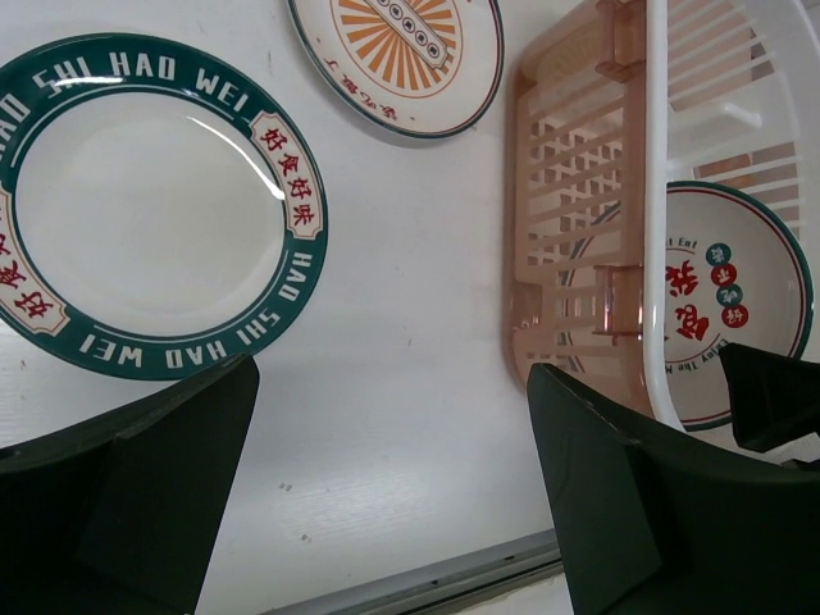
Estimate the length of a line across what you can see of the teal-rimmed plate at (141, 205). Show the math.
Actual size ~ 19.7 cm
Opposite edges: (163, 379), (164, 39)
Size in the image = sqrt((164 - 163)**2 + (379 - 39)**2) = 340 px
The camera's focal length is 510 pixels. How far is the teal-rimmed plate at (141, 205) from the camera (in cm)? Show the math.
Depth = focal length * actual size / size in the image = 510 * 19.7 / 340 = 29.6 cm
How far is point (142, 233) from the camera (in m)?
0.30
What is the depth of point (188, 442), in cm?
10.7
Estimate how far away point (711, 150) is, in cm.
55.6
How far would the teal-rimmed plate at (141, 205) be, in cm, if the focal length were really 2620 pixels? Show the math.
Depth = focal length * actual size / size in the image = 2620 * 19.7 / 340 = 151.8 cm
